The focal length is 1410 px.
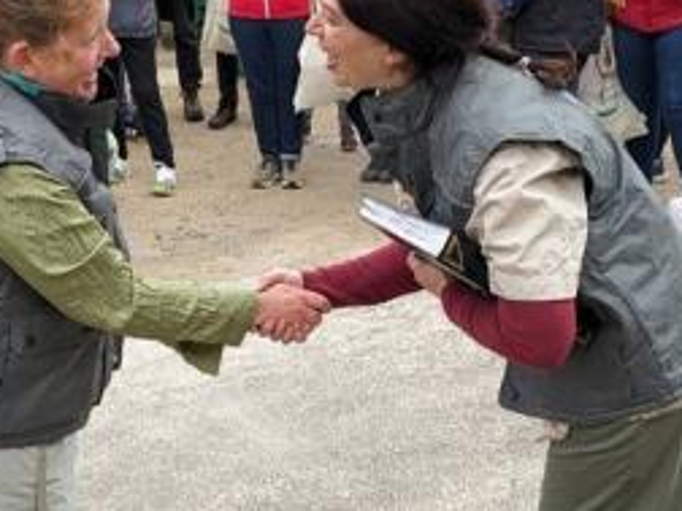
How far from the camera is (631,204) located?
237 cm

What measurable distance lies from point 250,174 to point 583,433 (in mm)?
5396

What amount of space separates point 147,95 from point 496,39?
17.4 ft

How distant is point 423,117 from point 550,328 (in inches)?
15.7

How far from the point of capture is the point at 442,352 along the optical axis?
16.6ft

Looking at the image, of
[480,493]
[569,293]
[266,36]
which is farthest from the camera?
[266,36]

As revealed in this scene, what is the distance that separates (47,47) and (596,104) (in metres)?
4.27

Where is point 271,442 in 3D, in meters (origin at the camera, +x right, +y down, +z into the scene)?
(-0.22, 0.57, 4.37)

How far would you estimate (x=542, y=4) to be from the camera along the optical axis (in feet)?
20.0

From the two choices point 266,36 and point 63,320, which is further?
point 266,36

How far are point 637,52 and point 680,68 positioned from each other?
21cm

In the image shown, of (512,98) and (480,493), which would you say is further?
(480,493)

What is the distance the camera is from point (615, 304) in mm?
2342

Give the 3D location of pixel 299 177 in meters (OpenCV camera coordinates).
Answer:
(-0.23, -0.42, 7.60)

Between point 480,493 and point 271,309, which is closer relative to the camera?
point 271,309

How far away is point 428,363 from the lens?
195 inches

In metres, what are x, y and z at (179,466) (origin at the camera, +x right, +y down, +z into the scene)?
(-0.48, 0.63, 4.22)

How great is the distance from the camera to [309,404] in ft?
15.3

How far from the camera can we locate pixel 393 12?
225 centimetres

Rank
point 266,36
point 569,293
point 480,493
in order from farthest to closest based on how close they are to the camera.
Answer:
point 266,36 → point 480,493 → point 569,293

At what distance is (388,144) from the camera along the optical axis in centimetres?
241

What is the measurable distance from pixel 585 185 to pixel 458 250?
0.75 feet

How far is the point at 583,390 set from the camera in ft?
8.00
